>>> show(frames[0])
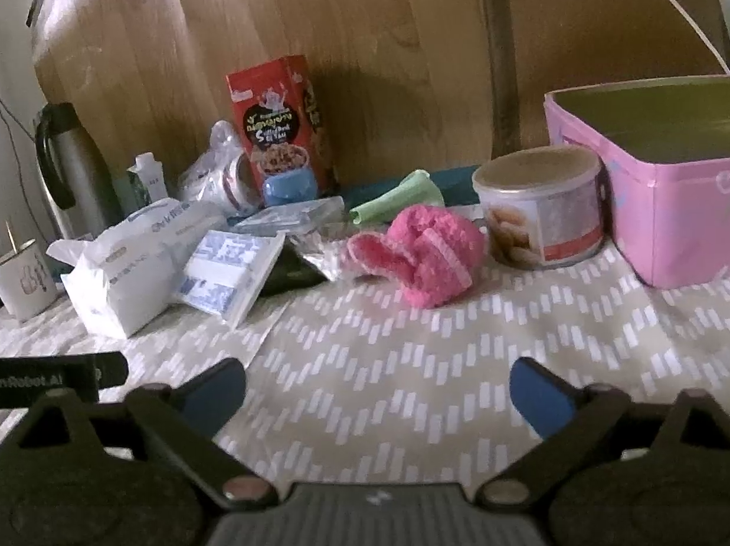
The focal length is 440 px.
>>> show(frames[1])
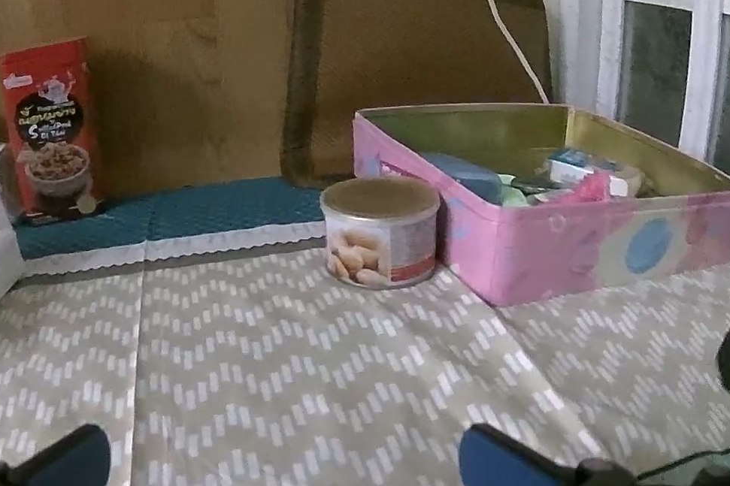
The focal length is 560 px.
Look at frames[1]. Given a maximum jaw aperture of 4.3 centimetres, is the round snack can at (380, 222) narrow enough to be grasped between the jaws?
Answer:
No
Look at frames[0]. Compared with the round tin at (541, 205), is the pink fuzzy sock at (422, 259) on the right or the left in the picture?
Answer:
Left
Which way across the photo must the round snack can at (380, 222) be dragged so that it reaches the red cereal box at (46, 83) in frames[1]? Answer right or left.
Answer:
Left
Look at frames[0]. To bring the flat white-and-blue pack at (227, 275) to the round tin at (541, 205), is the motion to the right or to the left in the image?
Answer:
Right
